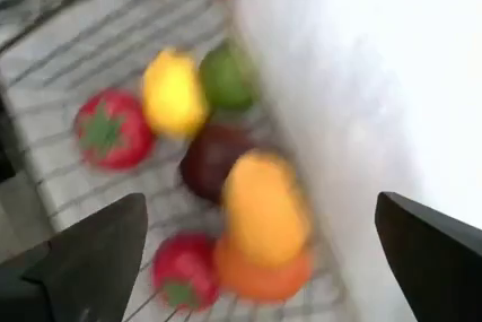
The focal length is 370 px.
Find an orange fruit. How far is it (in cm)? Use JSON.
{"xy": [264, 285], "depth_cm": 27.0}
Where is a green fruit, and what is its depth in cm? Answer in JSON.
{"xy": [225, 71], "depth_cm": 25.8}
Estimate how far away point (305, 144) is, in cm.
30.6
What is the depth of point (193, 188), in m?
0.285
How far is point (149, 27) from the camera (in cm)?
33.1
